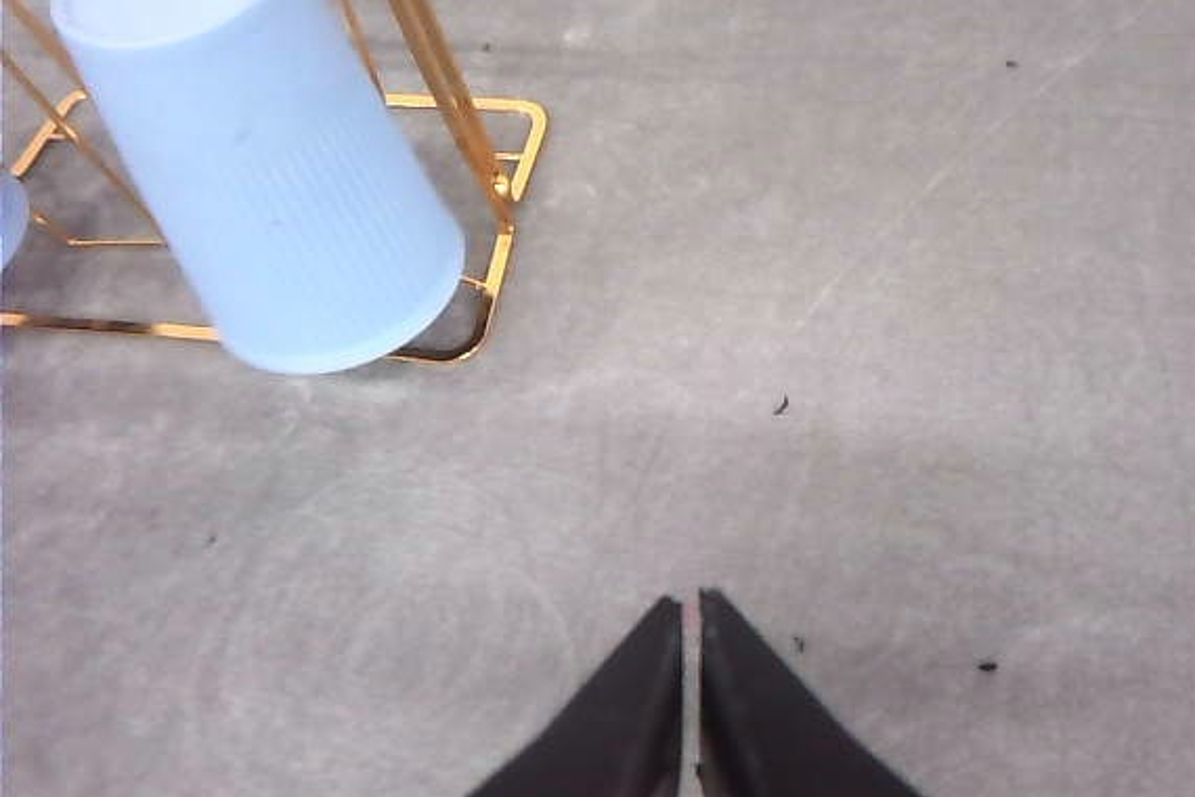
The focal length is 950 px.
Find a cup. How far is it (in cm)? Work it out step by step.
Position in the image: (305, 223)
Endpoints: (146, 202), (368, 78)
Apparent size = sqrt((368 - 146)^2 + (202 - 78)^2) = 254 px
True size: about 6.7 cm
Depth = focal length * true size / apparent size = 950 * 6.7 / 254 = 25.1 cm
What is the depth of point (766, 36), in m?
0.41
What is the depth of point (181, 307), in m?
0.37
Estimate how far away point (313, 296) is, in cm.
27.2
